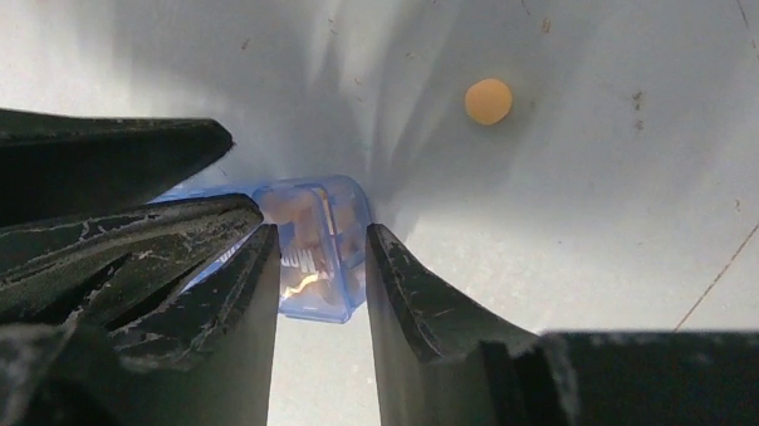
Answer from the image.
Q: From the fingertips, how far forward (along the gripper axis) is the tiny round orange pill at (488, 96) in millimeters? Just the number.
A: 12
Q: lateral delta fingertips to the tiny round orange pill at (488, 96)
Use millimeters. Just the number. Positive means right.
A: +39
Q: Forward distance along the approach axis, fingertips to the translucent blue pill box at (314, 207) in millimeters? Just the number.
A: 11
